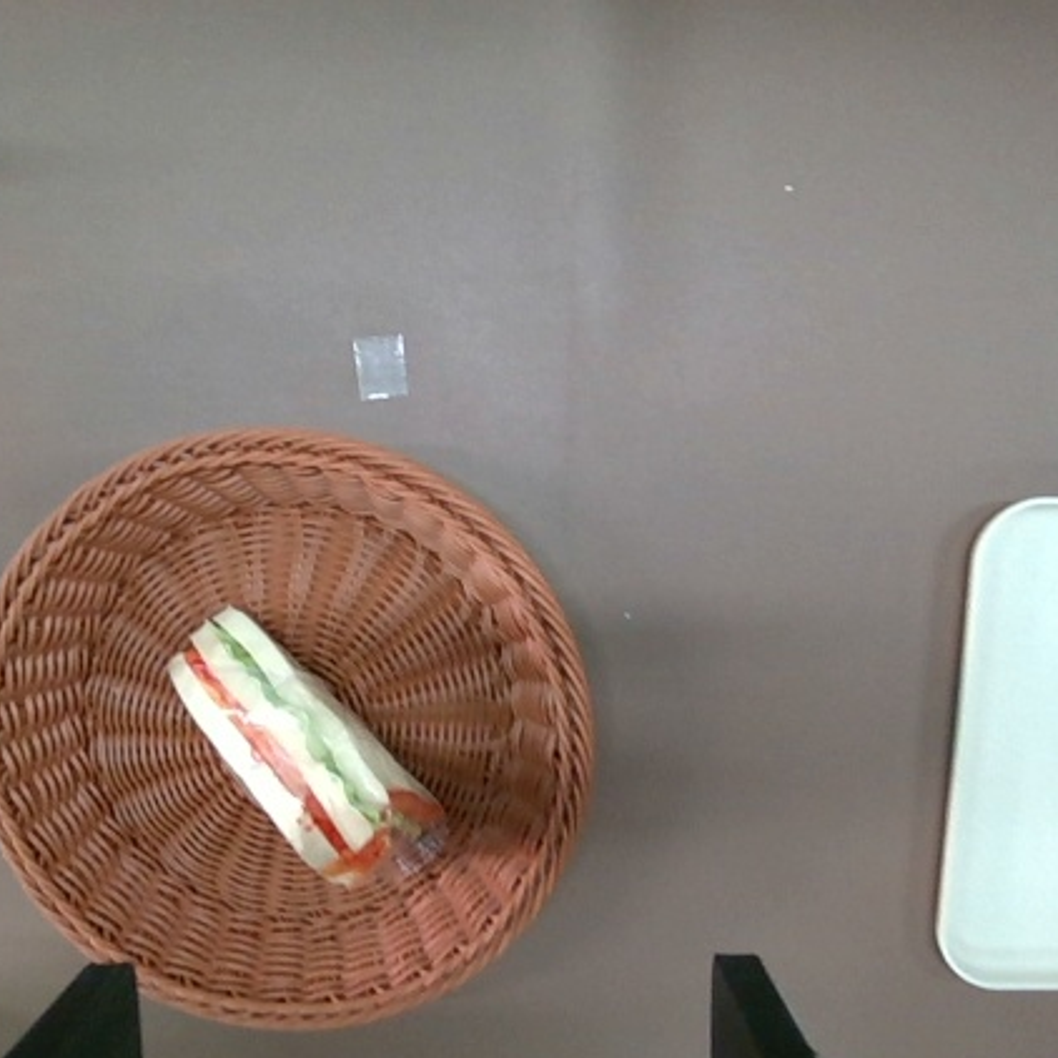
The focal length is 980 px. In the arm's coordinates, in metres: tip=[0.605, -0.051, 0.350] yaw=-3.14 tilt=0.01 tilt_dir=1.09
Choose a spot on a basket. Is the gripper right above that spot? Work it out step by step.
Basket: at (379, 575)
Where the gripper would land: (467, 604)
Error right in the image ≈ -0.044 m
Error up in the image ≈ 0.014 m
Image right, in the arm's axes = (cos(yaw), sin(yaw)) = (cos(-3.14), sin(-3.14)) = (-1.000, -0.002)
Image up, in the arm's axes = (-sin(yaw), cos(yaw)) = (0.002, -1.000)
Move = error right · image right + error up · image up = -0.044 · (-1.000, -0.002) + 0.014 · (0.002, -1.000) = (0.044, -0.014) m
Target = tip + move = (0.605, -0.051) + (0.044, -0.014) = (0.649, -0.065) m
Length of the move = √(0.044² + (-0.014)²) = 0.046 m
Lined up (within 0.02 m)? 0.046 ≥ 0.02, so no
